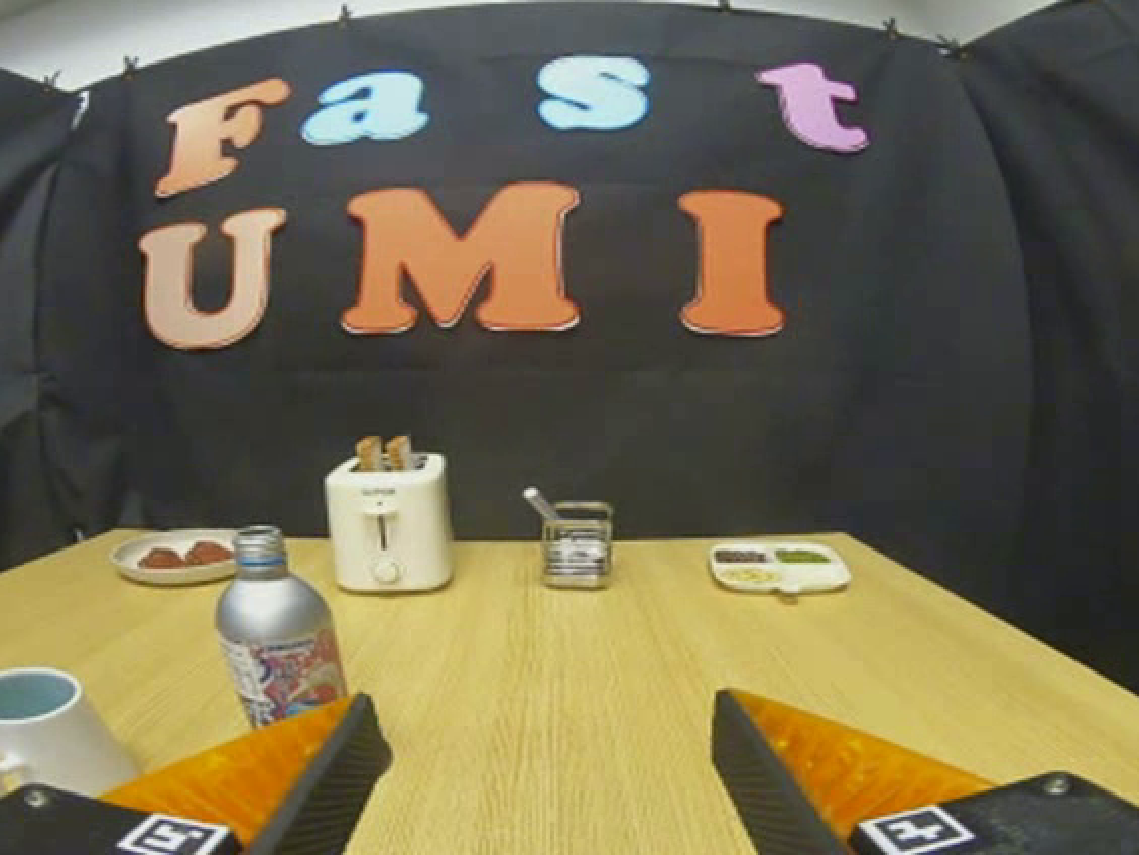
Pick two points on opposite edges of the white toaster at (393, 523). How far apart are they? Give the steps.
Actual size ≈ 11.6 cm
Edges: (330, 529), (449, 518)
Size in pixels = √((449 − 330)² + (529 − 518)²) = 120 px
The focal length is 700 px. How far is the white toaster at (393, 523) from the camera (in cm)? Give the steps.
Distance = focal length × actual size ÷ size in pixels = 700 × 11.6 ÷ 120 = 67.7 cm
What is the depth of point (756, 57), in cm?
78.9
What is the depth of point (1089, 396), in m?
0.697
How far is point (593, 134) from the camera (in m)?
0.846
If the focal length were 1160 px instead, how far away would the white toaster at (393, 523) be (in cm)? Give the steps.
Distance = focal length × actual size ÷ size in pixels = 1160 × 11.6 ÷ 120 = 112.1 cm
